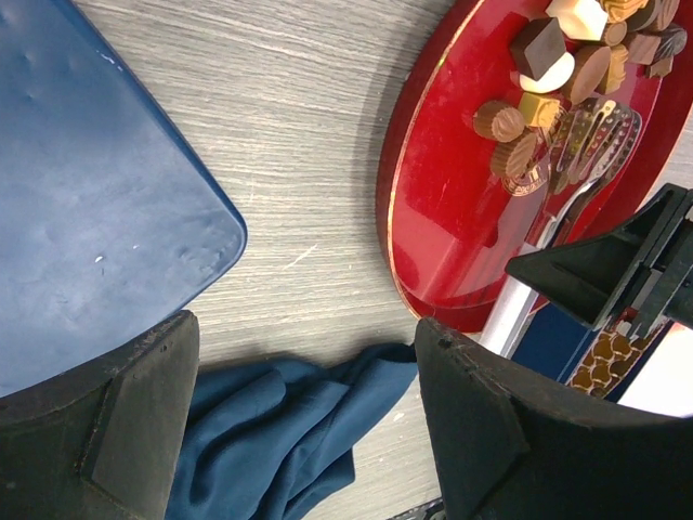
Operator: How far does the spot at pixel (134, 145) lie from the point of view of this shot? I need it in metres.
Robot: 0.198m or so.
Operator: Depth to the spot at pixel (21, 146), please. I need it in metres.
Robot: Somewhere near 0.175m.
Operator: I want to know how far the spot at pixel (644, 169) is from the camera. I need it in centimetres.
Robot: Roughly 42.6cm from the viewpoint.
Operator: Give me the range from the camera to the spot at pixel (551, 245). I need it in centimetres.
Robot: Close to 35.7cm.
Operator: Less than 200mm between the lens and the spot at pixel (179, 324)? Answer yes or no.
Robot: Yes
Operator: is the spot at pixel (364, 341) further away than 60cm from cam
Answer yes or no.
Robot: No
